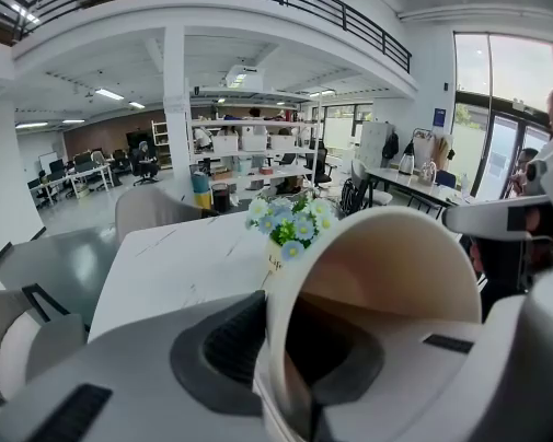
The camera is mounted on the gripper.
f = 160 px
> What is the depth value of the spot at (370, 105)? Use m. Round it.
Roughly 4.19 meters
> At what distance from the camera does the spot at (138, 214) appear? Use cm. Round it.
Roughly 65 centimeters
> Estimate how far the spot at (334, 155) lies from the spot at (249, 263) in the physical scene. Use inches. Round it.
Roughly 257 inches
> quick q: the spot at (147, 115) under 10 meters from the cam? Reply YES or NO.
YES
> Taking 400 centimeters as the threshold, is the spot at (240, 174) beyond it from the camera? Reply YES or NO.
NO
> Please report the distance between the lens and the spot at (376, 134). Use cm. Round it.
Roughly 395 centimeters
